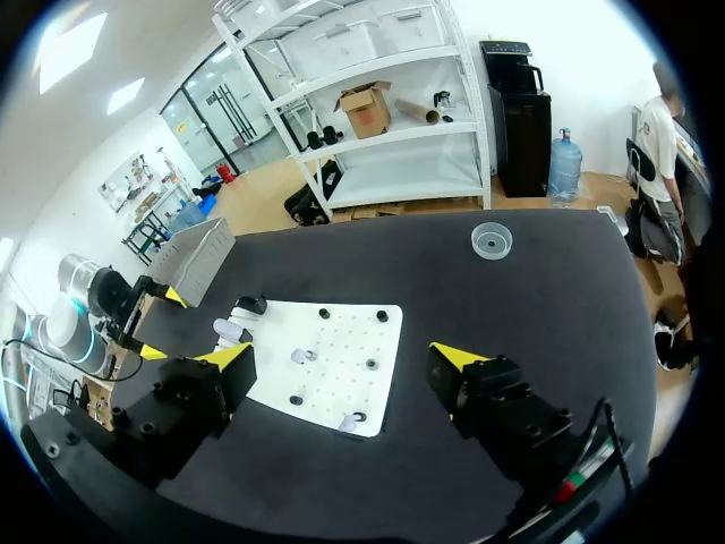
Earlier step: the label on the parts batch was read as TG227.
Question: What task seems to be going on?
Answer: Robot grippers seem to be placing small parts on a perforated board or removing them from it.

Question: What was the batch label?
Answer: The batch label was TG227.

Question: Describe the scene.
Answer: Black robot grippers with yellow tips reach over a dark table holding a white perforated board with small black and pale parts on it. A round clear container and a light grey bin also sit on the table. Behind it are white metal shelves, a blue water jug and a person seated at the right.

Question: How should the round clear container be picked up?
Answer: Grip it gently by its sides and keep it level, in case it is fragile or holds something.

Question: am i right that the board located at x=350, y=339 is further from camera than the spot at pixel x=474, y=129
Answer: No

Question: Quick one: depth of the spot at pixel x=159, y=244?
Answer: I'd estimate 2.69 metres.

